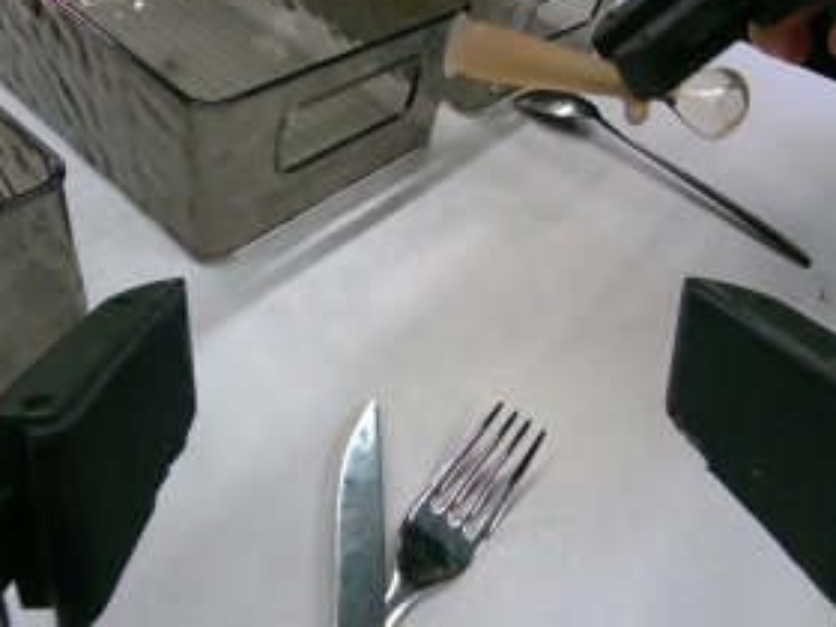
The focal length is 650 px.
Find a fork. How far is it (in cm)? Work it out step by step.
Pixel: (458, 509)
Edge pixels: (419, 496), (486, 542)
Size in pixels = sqrt((486 - 419)**2 + (542 - 496)**2) = 81 px
Actual size ~ 2.5 cm
Distance = focal length * actual size / size in pixels = 650 * 2.5 / 81 = 20.1 cm
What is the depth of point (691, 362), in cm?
9.3
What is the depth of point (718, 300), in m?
0.088
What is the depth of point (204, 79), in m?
0.346
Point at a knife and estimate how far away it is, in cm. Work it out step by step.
Pixel: (356, 518)
Edge pixels: (335, 513), (383, 513)
Size in pixels = 383 - 335 = 48 px
Actual size ~ 1.5 cm
Distance = focal length * actual size / size in pixels = 650 * 1.5 / 48 = 20.3 cm
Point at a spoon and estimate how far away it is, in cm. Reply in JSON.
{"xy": [568, 108], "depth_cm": 37.8}
